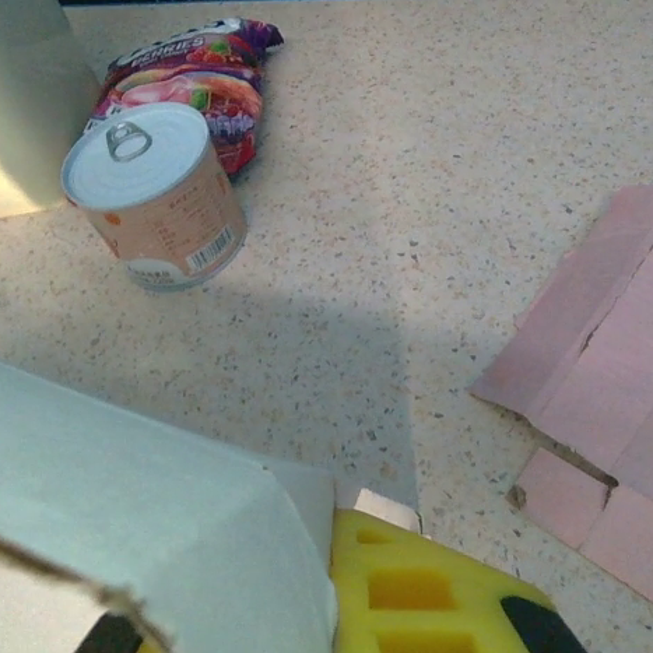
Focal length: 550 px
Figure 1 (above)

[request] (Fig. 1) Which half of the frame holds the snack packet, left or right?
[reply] left
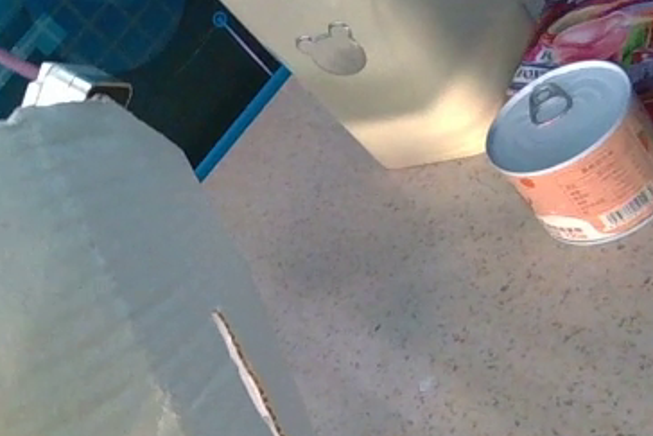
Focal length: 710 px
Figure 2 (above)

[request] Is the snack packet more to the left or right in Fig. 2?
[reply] right
